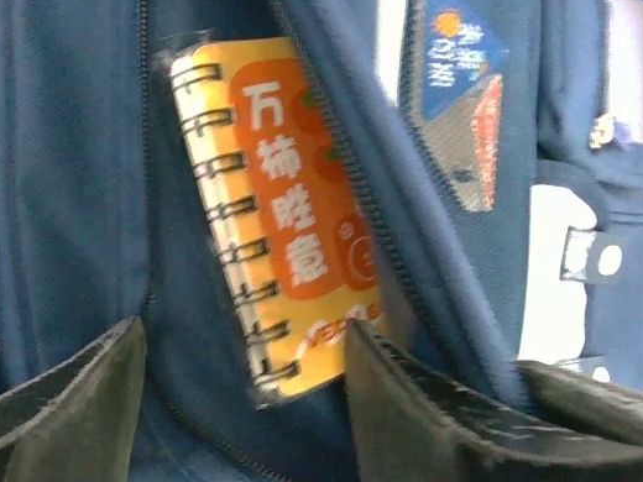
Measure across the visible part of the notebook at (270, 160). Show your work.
Physical size ≈ 8.4 cm
Edges: (237, 41), (331, 380)
Apparent size = √((331 − 237)² + (380 − 41)²) = 352 px
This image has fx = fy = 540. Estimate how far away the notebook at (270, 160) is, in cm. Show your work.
Distance from the camera = focal length × physical size ÷ apparent size = 540 × 8.4 ÷ 352 = 12.9 cm
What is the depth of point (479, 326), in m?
0.097
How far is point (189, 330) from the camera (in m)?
0.131
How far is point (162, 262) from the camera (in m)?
0.128
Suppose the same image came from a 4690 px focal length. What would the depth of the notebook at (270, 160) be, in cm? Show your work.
Distance from the camera = focal length × physical size ÷ apparent size = 4690 × 8.4 ÷ 352 = 111.9 cm
